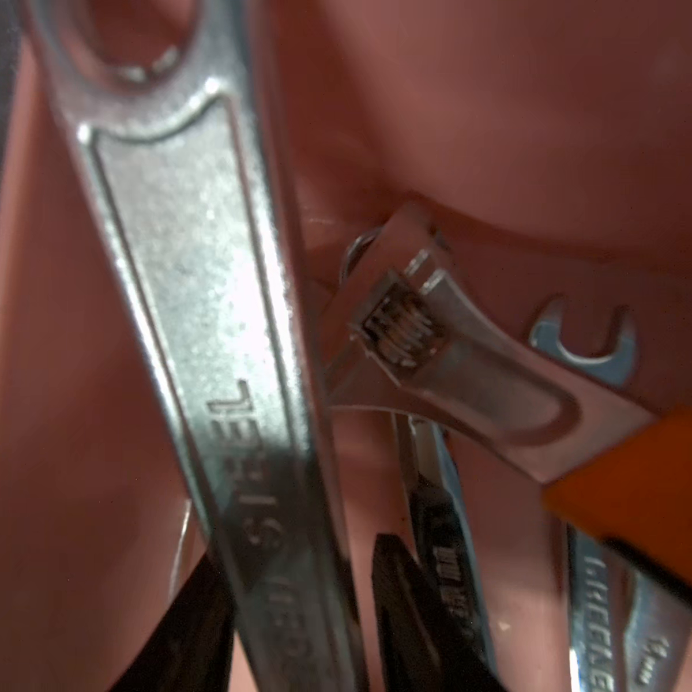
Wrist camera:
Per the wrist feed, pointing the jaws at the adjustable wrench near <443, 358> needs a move up.
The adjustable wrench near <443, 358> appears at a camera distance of 82 millimeters.
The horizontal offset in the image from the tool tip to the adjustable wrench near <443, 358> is 30 millimeters right.
